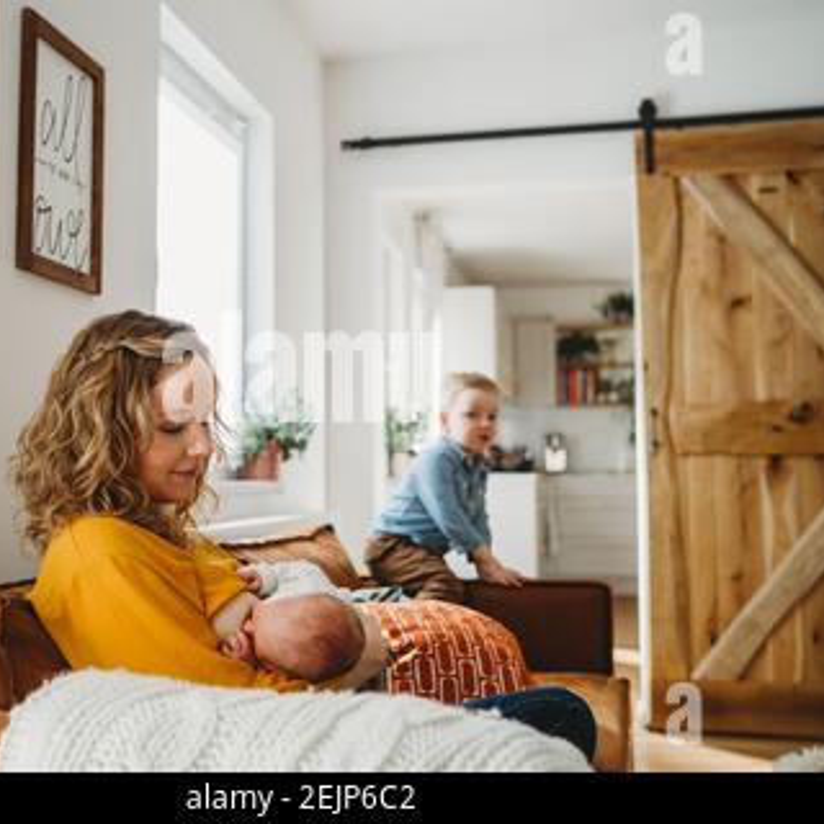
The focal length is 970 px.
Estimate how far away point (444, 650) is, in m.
1.951
